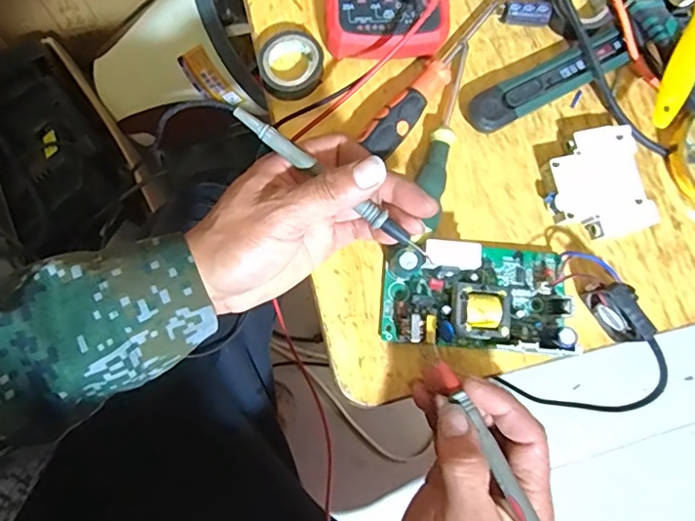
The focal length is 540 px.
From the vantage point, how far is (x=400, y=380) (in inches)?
14.63

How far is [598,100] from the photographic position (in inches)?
16.24

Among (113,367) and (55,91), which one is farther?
(55,91)

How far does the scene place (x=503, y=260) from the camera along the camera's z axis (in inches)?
15.04

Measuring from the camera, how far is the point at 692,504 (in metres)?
0.92

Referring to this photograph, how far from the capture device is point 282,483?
488 mm

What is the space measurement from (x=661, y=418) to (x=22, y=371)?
964 mm

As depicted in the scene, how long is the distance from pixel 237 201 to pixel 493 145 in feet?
0.66

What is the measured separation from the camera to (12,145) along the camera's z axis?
692 millimetres

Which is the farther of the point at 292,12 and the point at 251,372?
the point at 251,372

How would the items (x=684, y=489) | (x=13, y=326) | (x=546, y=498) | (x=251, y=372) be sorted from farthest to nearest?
(x=684, y=489) → (x=251, y=372) → (x=546, y=498) → (x=13, y=326)

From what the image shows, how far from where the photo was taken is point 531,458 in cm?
31.0

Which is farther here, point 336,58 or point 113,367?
point 336,58

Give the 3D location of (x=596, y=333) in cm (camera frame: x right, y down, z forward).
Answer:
(17.2, 5.0, 38.6)

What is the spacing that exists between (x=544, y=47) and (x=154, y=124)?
61.6 centimetres

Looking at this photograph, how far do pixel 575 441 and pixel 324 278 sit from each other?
0.75 metres

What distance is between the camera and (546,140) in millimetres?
406

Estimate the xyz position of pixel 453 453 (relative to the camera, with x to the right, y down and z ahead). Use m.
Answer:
(0.057, 0.103, 0.298)

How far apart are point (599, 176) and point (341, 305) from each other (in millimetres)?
202

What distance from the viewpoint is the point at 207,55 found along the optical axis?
2.293 ft

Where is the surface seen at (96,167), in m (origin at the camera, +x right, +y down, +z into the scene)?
(-0.338, -0.125, 0.714)

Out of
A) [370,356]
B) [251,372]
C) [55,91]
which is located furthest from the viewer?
[55,91]

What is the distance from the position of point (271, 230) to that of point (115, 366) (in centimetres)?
11.8
